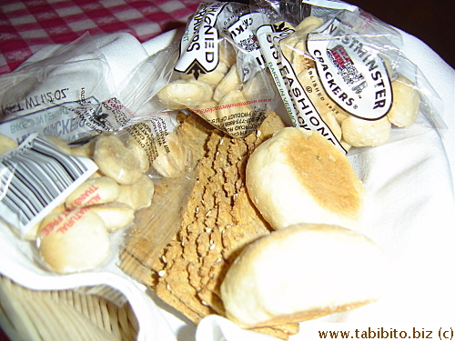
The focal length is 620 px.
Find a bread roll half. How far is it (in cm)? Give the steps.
Location: (303, 275)
Edge pixels: (221, 293), (387, 258)
Span in the image = √((387 − 221)² + (293 − 258)²) = 170 px
Actual span ≈ 6.2 cm
Depth = focal length × actual span ÷ span in the image = 620 × 6.2 ÷ 170 = 22.6 cm
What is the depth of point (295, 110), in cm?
29.7
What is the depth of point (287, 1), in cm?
32.5
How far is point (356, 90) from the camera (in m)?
0.280
